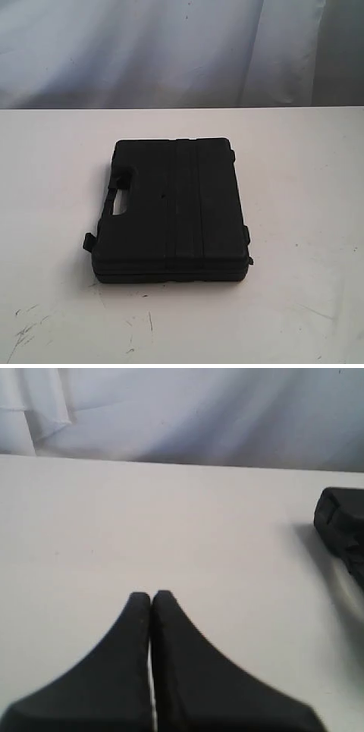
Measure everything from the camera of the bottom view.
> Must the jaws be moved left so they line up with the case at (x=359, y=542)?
No.
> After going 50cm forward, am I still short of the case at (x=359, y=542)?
No.
